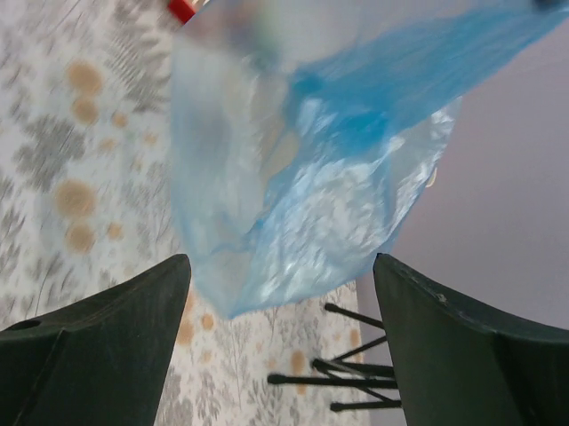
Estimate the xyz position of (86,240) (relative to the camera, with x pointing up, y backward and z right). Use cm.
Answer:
(-2.5, -37.4, -21.4)

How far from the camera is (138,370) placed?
9.8cm

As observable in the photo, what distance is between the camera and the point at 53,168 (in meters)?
0.361

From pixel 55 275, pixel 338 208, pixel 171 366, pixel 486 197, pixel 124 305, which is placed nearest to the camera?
pixel 124 305

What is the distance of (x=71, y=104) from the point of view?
15.17 inches

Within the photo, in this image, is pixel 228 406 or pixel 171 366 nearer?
pixel 171 366

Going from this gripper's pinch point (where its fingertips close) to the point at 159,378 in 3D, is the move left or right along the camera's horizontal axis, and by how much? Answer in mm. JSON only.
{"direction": "left", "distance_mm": 40}

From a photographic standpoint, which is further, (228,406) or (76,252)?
(228,406)

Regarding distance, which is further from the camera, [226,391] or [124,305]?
[226,391]

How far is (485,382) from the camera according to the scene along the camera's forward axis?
0.068 m

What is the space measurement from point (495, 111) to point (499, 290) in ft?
1.125

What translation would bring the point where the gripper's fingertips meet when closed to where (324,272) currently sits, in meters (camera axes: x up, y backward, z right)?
(-0.024, -0.121, 0.032)

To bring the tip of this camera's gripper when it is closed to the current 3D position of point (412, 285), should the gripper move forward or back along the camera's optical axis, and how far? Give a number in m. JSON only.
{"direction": "back", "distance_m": 0.042}

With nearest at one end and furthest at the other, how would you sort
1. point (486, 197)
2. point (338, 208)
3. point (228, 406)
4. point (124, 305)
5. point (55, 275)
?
point (124, 305)
point (338, 208)
point (55, 275)
point (228, 406)
point (486, 197)

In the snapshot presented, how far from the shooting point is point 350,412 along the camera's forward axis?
70.0 cm

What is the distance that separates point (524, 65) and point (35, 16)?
768 mm

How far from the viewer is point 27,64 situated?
35.8cm

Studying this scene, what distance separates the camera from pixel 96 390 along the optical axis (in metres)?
0.077

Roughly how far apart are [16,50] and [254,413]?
53.8 cm

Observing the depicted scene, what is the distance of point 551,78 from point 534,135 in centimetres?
10.2

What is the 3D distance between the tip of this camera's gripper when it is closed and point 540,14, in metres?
0.185

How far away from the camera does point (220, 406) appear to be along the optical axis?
469 mm

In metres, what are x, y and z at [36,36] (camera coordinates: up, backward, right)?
(0.193, -0.370, -0.265)

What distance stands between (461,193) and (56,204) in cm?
68.3

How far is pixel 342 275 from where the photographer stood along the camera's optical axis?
0.909 feet

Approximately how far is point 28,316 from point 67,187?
133mm

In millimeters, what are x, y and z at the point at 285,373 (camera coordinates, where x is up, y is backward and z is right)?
(-258, -574, 2)
